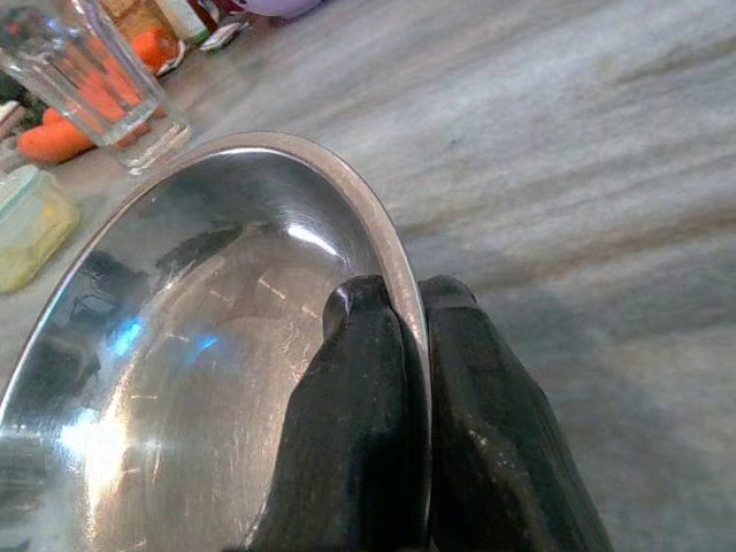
### Depth of the spot at 124,304 from the viewer? Answer in inches. Digits only.
6.7

### Give the pixel coordinates of the steel bowl. Don't guess: give "n/a" if it isn't shown.
197,345

